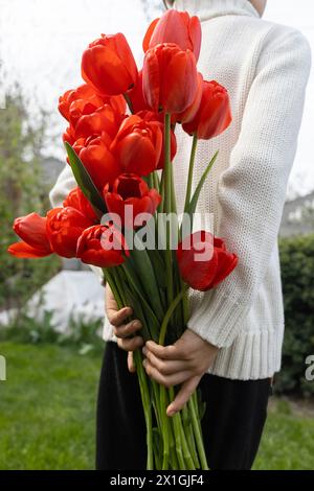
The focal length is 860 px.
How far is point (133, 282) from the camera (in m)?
1.165
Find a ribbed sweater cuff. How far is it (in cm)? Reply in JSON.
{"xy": [218, 320], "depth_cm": 124.4}
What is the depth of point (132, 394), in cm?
152.0
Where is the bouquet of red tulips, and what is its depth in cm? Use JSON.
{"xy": [141, 202], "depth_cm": 110.2}
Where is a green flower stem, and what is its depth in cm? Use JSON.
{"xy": [137, 359], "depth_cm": 125.3}
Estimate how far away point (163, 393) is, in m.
1.216
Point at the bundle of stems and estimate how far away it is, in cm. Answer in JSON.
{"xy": [163, 327], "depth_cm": 119.7}
